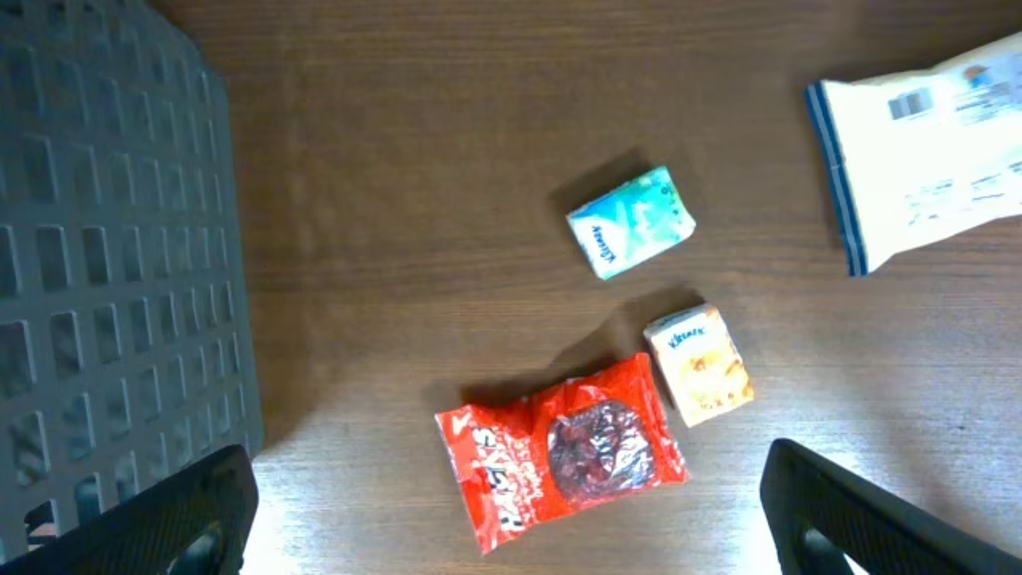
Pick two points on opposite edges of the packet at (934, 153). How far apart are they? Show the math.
Physical size ≈ 11.4 cm
Opposite edges: (914, 71), (954, 235)
Apparent size = sqrt((954 - 914)^2 + (235 - 71)^2) = 169 px
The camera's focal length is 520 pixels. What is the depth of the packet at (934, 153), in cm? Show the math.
Depth = focal length * physical size / apparent size = 520 * 11.4 / 169 = 35.1 cm
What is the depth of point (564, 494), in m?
0.370
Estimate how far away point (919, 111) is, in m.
0.341
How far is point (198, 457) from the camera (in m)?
0.303
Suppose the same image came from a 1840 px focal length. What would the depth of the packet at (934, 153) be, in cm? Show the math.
Depth = focal length * physical size / apparent size = 1840 * 11.4 / 169 = 124.1 cm
